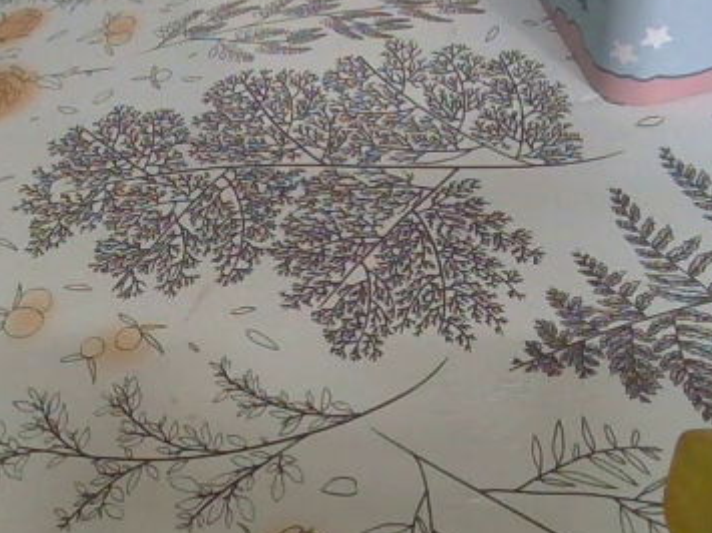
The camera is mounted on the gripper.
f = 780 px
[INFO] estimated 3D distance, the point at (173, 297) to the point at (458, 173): 7.9cm
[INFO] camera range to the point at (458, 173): 20.4cm
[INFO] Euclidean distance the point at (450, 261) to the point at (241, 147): 7.1cm
